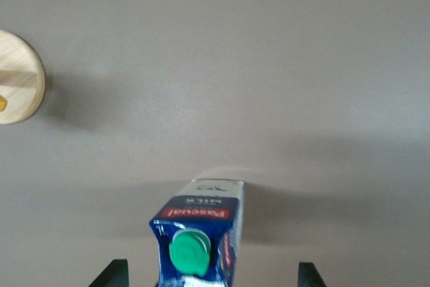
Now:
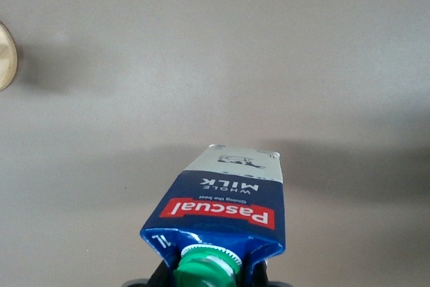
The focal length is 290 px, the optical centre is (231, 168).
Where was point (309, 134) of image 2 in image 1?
[372, 198]
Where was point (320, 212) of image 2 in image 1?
[376, 284]
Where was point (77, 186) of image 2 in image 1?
[95, 237]
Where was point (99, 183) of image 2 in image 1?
[123, 235]
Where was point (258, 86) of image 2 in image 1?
[320, 142]
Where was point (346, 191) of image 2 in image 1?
[407, 263]
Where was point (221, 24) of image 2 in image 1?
[286, 72]
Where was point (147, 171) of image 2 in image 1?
hidden
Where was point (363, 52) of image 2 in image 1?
out of view
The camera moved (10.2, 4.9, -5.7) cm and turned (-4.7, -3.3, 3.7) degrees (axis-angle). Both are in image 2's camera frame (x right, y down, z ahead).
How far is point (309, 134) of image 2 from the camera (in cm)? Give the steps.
Same point in image 1: (372, 198)
Lens distortion: small
Corrected for the turn = (372, 198) rotated by (4.7, 3.3, -3.7) degrees = (394, 165)
Shift in x = 394 − 309 = 85 px
Pixels from centre = 394 − 231 = 163 px
Depth = (focal length × move right − pixels from centre × move ahead) ÷ shift = (290 × 10.2 − 163 × (-5.7)) ÷ 85 = (2958 − (-929.1)) ÷ 85 = 3887.1 ÷ 85 = 45.7 cm
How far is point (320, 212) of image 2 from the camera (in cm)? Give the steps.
Same point in image 1: (376, 284)
Lens distortion: small
Corrected for the turn = (376, 284) rotated by (4.7, 3.3, -3.7) degrees = (400, 250)
Shift in x = 400 − 320 = 80 px
Pixels from centre = 400 − 231 = 169 px
Depth = (focal length × move right − pixels from centre × move ahead) ÷ shift = (290 × 10.2 − 169 × (-5.7)) ÷ 80 = (2958 − (-963.3)) ÷ 80 = 3921.3 ÷ 80 = 49.0 cm
